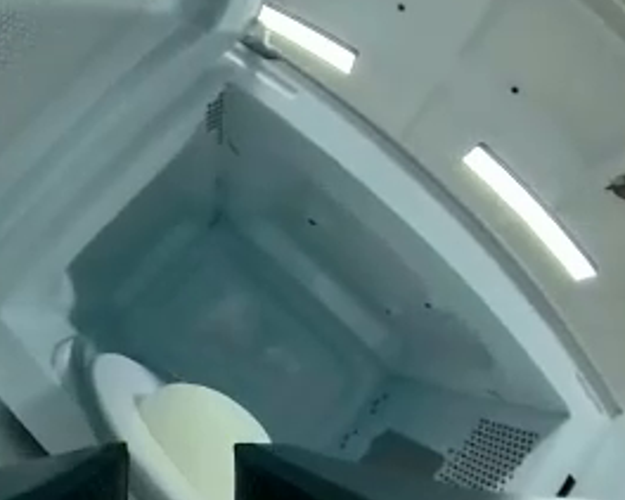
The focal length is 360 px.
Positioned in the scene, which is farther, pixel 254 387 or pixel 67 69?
pixel 254 387

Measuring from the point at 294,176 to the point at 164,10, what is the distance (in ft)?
0.462

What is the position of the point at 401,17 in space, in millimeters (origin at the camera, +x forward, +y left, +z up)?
(2792, -825, 1862)

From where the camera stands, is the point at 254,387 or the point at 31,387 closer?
the point at 31,387

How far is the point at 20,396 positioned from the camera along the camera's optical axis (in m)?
0.118

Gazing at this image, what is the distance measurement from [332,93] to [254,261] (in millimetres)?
259

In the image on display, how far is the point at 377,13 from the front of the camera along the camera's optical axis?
2867mm

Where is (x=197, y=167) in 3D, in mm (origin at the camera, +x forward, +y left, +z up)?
(246, 80, 61)

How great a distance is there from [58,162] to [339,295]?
12.38 inches

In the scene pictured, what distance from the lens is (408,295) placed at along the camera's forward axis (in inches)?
11.92

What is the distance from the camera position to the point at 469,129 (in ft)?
10.699

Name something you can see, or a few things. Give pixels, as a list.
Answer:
- food (190,418)

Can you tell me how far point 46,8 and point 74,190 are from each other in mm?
87

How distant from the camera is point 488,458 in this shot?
0.224 meters

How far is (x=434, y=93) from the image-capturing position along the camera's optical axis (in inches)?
126.43

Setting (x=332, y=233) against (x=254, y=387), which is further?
(x=254, y=387)

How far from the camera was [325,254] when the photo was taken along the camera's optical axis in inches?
13.65

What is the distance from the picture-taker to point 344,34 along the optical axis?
10.567 feet
